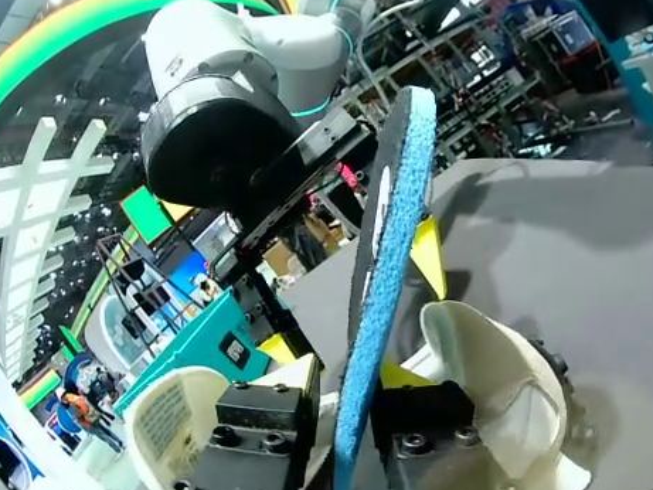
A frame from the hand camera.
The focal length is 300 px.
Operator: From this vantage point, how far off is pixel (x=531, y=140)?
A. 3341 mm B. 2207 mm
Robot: B. 2207 mm
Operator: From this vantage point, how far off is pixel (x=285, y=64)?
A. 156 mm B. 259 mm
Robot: B. 259 mm
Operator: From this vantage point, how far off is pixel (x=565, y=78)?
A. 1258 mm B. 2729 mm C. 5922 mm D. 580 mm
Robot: B. 2729 mm
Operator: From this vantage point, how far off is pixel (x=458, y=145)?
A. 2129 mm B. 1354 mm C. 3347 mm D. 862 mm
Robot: A. 2129 mm
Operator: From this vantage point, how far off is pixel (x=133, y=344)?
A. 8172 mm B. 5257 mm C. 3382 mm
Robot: B. 5257 mm
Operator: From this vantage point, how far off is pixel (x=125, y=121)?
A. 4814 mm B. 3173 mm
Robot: A. 4814 mm
